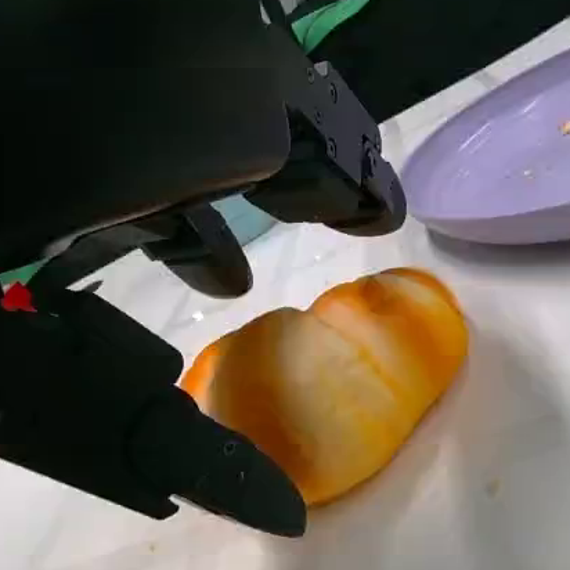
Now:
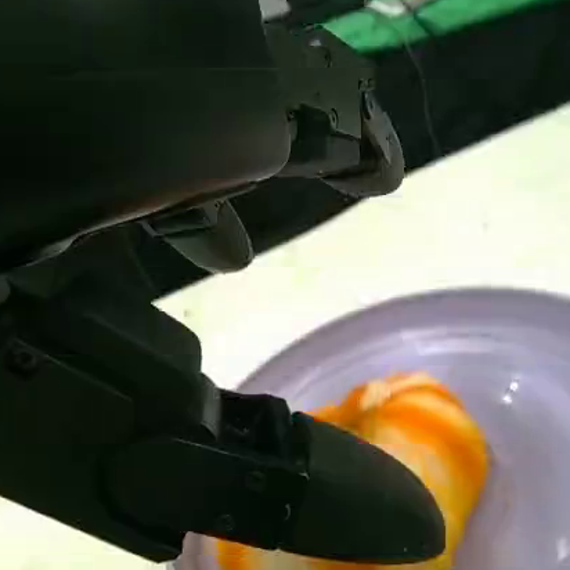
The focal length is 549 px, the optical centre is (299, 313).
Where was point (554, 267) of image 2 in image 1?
out of view
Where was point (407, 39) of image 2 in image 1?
out of view
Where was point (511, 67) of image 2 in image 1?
out of view
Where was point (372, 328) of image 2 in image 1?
out of view
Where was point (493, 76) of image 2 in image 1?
out of view
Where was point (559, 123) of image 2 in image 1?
out of view
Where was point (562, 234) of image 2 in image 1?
out of view
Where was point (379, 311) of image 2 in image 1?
out of view
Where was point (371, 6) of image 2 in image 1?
out of view
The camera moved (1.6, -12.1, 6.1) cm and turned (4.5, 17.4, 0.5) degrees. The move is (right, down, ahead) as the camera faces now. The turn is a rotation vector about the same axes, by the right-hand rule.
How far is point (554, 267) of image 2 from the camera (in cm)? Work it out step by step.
In image 1: out of view, so can't triangulate
Estimated depth ≈ 30.1 cm
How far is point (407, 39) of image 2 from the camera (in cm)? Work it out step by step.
In image 1: out of view, so can't triangulate
Estimated depth ≈ 67.8 cm
